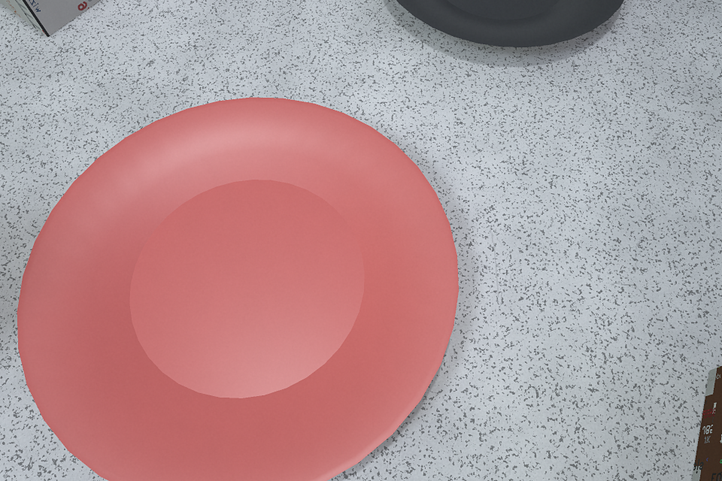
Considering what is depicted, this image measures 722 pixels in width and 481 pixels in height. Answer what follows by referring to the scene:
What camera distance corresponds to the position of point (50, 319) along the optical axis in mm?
230

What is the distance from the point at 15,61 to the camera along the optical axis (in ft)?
1.047

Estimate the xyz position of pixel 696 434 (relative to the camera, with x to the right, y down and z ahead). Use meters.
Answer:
(0.141, 0.082, 0.222)

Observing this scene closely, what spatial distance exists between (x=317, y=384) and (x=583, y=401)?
4.56 inches

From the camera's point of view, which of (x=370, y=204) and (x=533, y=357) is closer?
(x=533, y=357)

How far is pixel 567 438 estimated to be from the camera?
0.728ft

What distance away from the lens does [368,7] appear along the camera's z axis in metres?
0.337

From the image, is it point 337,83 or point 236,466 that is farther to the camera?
point 337,83

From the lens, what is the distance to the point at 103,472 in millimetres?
200

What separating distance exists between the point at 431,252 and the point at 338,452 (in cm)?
9.5

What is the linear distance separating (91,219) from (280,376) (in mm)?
120

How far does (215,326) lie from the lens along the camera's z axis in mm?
241

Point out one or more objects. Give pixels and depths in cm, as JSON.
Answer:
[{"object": "plate", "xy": [238, 297], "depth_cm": 24.7}]

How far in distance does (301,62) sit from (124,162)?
0.120 meters

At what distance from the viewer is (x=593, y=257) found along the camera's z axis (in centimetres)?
25.9

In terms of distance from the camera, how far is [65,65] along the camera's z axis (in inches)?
12.48

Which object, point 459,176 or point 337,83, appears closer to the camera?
point 459,176

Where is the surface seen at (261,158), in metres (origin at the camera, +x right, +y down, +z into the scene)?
(-0.052, -0.043, 0.276)
